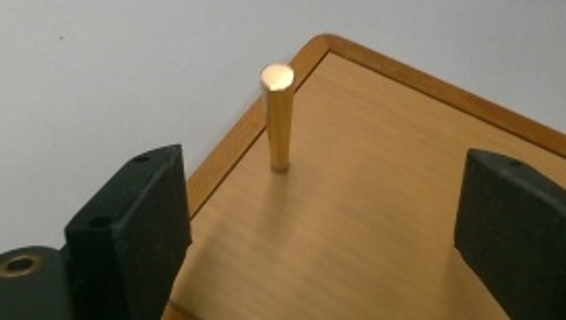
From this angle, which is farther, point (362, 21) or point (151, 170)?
point (362, 21)

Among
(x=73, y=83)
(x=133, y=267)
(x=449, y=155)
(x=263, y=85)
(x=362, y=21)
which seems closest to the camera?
(x=133, y=267)

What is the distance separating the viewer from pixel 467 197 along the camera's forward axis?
0.10 metres

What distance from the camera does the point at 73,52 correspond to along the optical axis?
190 millimetres

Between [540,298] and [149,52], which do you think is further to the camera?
[149,52]

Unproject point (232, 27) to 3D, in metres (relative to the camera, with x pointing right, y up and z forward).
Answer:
(-0.022, 0.057, 0.201)

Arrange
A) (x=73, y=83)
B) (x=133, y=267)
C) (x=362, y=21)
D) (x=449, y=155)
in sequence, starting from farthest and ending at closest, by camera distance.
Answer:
(x=362, y=21)
(x=73, y=83)
(x=449, y=155)
(x=133, y=267)

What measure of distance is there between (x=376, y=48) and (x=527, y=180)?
4.92 inches

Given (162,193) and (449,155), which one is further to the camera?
(449,155)

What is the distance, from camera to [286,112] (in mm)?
113

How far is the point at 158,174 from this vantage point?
8.8cm

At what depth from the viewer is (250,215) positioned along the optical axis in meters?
0.12

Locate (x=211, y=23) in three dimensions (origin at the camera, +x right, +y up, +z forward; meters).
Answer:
(-0.031, 0.060, 0.202)

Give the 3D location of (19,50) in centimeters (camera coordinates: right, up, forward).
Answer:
(-10.8, 4.5, 18.9)

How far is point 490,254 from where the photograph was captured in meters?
0.09

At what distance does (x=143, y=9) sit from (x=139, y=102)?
0.06 meters

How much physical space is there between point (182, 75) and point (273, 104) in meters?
0.09

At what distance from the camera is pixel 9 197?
150mm

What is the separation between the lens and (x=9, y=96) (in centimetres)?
17.5

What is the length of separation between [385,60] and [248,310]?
10.0 cm

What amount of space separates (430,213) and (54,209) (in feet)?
0.39

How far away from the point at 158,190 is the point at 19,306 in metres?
0.03

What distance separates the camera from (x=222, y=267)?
117 millimetres
